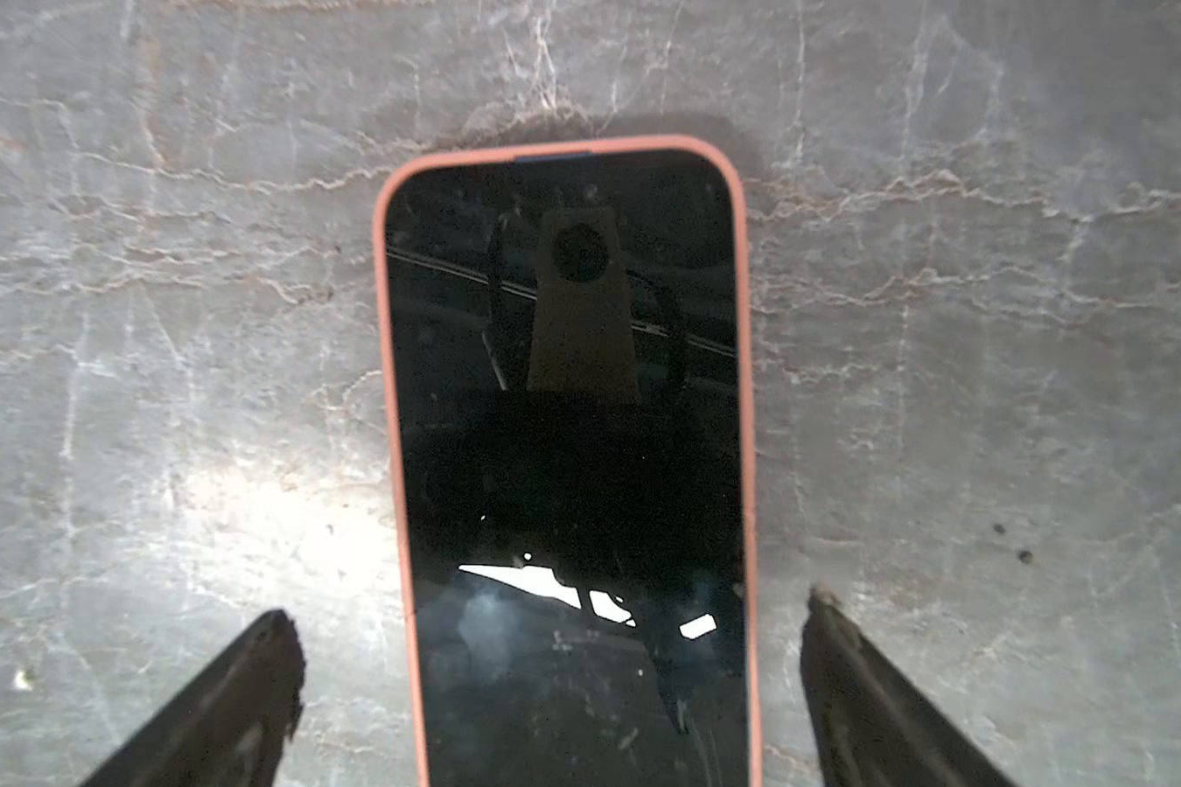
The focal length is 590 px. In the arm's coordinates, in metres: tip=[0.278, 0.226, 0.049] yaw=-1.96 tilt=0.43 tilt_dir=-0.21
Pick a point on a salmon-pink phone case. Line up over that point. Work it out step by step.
Salmon-pink phone case: pixel (573, 487)
Where the gripper would land: (551, 544)
Offset right in the image ≈ 0.006 m
Offset up in the image ≈ 0.012 m
Image right, in the arm's axes = (cos(yaw), sin(yaw)) = (cos(-1.96), sin(-1.96)) = (-0.379, -0.925)
Image up, in the arm's axes = (-sin(yaw), cos(yaw)) = (0.925, -0.379)
Move = offset right * image right + offset up * image up = 0.006 * (-0.379, -0.925) + 0.012 * (0.925, -0.379) = (0.009, -0.010) m
New position = tip + move = (0.278, 0.226) + (0.009, -0.010) = (0.287, 0.216) m
Distance to move = sqrt(0.009^2 + (-0.010)^2) = 0.013 m
Lined up to begin with (within 0.02 m)? 0.013 < 0.02, so yes
